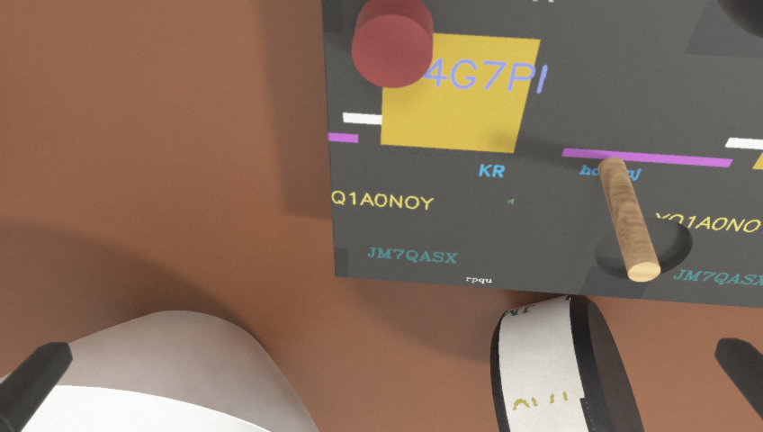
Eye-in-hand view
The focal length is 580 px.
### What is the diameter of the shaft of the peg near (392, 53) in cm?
1.7

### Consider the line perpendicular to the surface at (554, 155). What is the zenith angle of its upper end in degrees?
0

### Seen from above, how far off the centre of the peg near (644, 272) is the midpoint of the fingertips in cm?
5.8

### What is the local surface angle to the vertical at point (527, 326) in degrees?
21

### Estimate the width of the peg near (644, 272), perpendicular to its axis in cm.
0.7

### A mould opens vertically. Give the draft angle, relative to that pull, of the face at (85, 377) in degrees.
21

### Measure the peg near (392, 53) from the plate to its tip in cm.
1.1

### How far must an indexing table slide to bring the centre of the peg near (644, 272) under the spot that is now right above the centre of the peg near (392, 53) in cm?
6.9

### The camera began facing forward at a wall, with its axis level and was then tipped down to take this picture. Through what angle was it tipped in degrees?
45

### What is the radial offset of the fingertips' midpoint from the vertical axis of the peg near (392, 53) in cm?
1.7

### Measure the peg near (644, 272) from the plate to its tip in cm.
3.6

